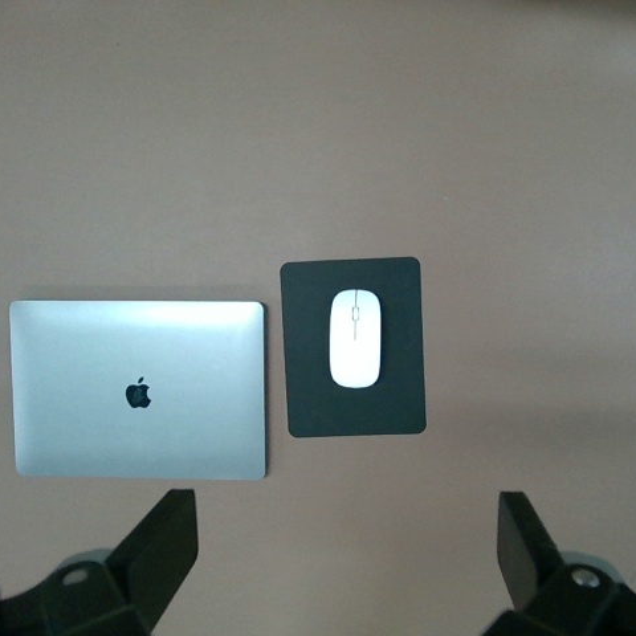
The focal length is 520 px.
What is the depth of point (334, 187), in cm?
59.8
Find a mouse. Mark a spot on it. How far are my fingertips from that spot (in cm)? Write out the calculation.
Where the fingertips would meet: at (346, 517), depth ≈ 16.4 cm
Mouse: at (355, 308), depth ≈ 58.7 cm
Ahead = object depth − fingertip depth = 58.7 − 16.4 = 42.3 cm
Right of the fingertips ≈ -1.6 cm
Down from the fingertips ≈ -8.0 cm
Straight-line distance = √(ahead² + right² + down²) = √(42.3² + (-1.6)² + (-8.0)²) = 43.1 cm
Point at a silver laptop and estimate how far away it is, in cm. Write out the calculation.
Position in the image: (131, 387)
Opposite edges: (13, 390), (263, 390)
Size in pixels = 263 − 13 = 250 px
Actual size ≈ 30.2 cm
Depth = focal length × actual size ÷ size in pixels = 520 × 30.2 ÷ 250 = 62.8 cm
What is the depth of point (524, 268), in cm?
60.0
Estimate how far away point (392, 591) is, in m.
0.622
